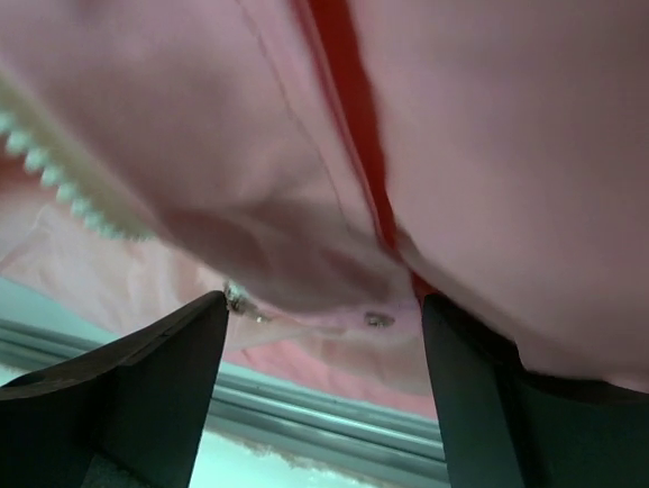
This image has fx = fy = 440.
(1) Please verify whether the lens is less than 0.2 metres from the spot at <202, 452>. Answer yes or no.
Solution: no
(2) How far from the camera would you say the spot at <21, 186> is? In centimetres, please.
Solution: 19.9 centimetres
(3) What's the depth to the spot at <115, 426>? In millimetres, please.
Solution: 78 millimetres
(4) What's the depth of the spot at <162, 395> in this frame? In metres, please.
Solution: 0.097 metres
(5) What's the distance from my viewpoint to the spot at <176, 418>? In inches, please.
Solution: 4.1 inches
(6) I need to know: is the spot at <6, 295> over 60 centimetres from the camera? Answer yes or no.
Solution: no
